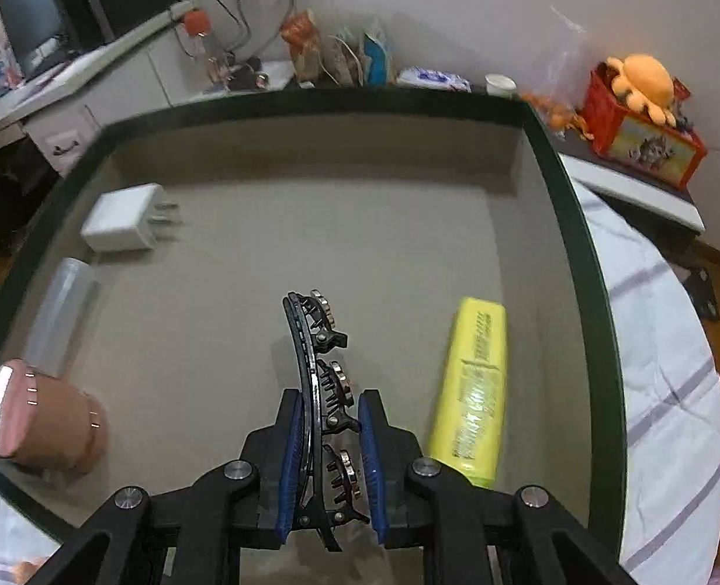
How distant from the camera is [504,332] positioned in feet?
0.46

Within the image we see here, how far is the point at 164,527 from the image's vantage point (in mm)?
57

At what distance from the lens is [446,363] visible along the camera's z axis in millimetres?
149

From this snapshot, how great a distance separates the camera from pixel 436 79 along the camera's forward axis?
2.705 ft

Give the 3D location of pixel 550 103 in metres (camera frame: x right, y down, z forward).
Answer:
(0.510, -0.499, 0.756)

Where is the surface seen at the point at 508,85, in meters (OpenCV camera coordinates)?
(0.374, -0.511, 0.729)

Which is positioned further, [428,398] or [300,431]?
[428,398]

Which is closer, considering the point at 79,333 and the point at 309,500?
the point at 309,500

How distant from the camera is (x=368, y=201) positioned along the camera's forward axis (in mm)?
199

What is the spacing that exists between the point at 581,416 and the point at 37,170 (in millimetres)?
1550

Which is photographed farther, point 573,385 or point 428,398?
point 428,398

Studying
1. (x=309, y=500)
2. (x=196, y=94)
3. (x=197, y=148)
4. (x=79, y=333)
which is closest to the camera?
(x=309, y=500)

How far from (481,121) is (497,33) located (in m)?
0.83

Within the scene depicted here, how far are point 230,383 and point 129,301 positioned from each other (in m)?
0.09

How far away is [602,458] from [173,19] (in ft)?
3.86

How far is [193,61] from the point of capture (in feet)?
2.73

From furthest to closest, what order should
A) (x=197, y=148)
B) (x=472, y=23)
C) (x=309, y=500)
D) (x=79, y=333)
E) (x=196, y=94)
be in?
(x=196, y=94) > (x=472, y=23) > (x=197, y=148) > (x=79, y=333) > (x=309, y=500)

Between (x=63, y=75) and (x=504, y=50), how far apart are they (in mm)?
1104

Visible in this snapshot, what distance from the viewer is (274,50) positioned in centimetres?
88.5

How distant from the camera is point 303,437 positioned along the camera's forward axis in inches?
4.08

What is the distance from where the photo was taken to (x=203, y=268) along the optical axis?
0.18 m

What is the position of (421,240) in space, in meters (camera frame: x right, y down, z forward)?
(0.032, -0.027, 0.183)

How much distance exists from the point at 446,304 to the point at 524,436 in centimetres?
6.9
